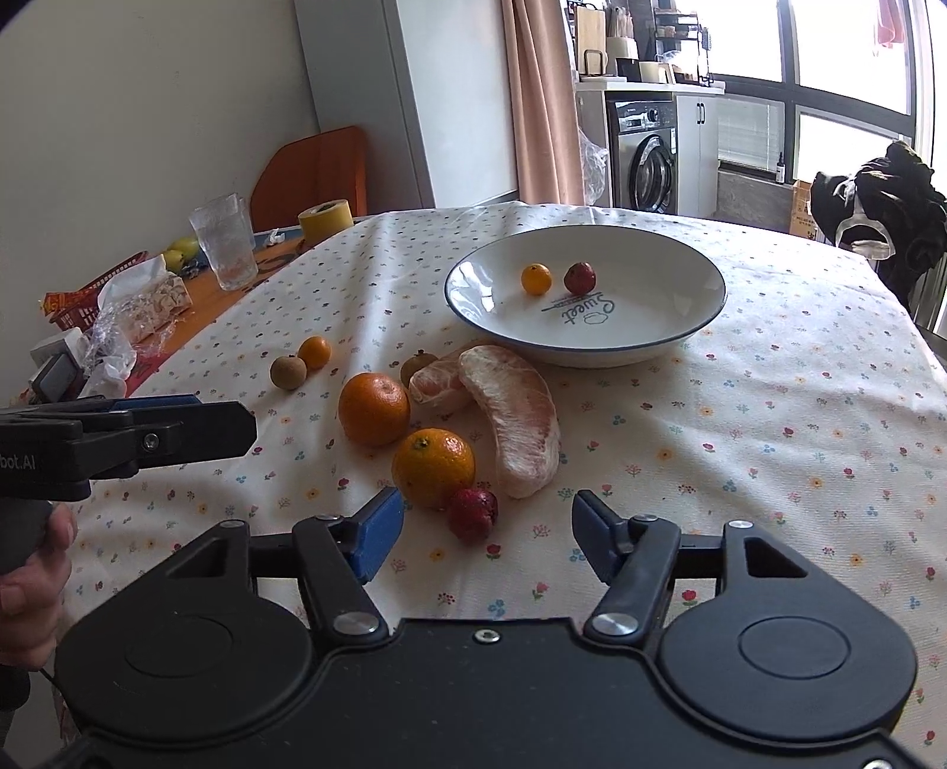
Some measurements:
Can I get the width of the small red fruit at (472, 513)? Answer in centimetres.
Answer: 2 centimetres
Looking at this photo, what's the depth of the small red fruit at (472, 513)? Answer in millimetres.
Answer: 185 millimetres
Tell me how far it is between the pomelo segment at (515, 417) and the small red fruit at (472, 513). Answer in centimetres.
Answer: 6 centimetres
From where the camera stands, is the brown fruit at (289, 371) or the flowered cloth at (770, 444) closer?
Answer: the flowered cloth
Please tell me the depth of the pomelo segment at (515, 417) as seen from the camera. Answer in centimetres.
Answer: 22 centimetres
